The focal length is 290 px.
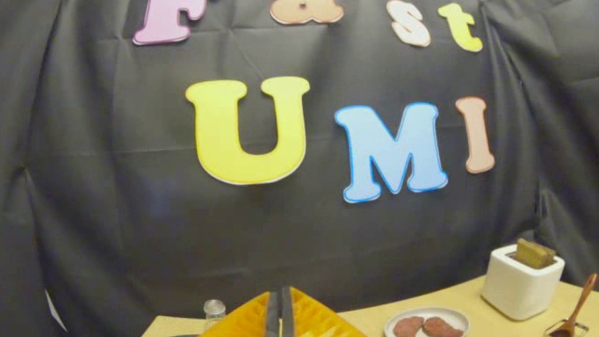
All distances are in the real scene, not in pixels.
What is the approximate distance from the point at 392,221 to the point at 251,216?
43.1 cm

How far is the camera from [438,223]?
0.882 meters

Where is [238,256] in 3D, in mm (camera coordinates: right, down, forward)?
(-164, 280, 757)

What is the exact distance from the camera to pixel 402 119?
2.839ft

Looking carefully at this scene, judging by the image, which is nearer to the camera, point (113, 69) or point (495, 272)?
point (495, 272)

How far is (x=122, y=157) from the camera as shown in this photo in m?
0.681

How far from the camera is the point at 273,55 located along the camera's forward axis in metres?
0.819

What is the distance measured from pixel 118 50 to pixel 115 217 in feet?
1.893

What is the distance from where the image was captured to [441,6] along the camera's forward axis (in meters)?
0.943

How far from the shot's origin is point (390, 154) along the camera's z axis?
33.42 inches

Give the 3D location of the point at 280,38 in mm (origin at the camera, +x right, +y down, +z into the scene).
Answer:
(-55, -468, 828)

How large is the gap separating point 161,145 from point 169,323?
591 millimetres

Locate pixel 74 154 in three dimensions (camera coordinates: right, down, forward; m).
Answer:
(-0.629, -0.029, 0.628)

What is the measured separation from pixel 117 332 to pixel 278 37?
1183mm

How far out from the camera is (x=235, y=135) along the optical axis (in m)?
0.768

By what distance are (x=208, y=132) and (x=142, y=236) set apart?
38.0 centimetres

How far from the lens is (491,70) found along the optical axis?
3.143ft

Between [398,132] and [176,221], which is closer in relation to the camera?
[176,221]

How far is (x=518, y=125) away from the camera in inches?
36.17

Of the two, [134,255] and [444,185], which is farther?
[444,185]

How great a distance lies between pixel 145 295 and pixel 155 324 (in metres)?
0.106
